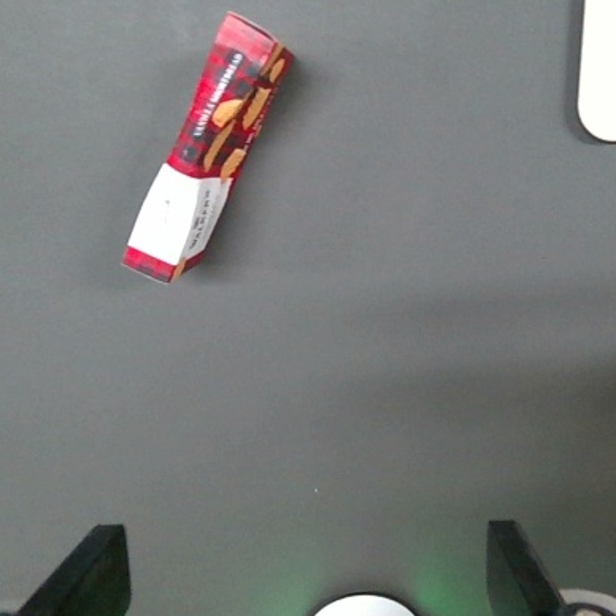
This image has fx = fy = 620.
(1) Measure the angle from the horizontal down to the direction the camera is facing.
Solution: 73°
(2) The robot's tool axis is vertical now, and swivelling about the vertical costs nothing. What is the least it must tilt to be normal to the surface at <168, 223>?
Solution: 1°
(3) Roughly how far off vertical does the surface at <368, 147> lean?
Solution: 90°
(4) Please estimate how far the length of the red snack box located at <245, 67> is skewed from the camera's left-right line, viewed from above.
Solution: 64°
